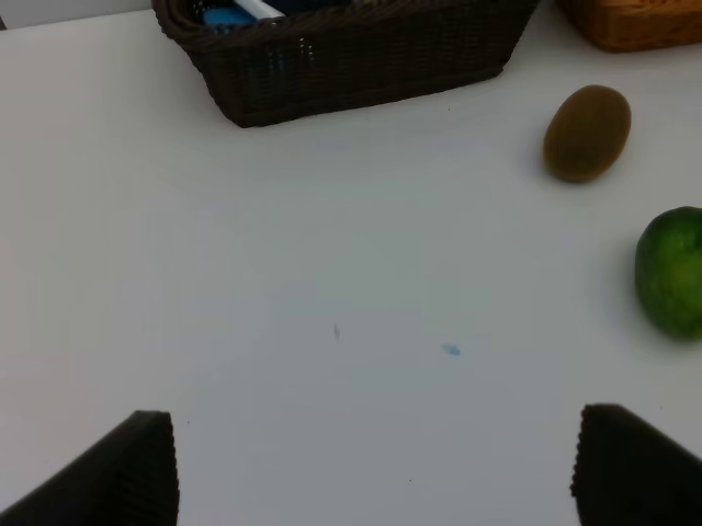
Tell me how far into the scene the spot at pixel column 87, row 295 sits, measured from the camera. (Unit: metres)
Close to 0.425 m.

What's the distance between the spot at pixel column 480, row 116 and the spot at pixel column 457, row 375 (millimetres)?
I get 238 mm.

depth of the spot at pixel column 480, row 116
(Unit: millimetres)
About 540 mm from the camera.

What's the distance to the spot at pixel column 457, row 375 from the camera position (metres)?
Close to 0.397 m.

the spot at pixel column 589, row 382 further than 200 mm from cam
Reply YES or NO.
YES.

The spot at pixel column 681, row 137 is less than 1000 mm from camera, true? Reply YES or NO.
YES.

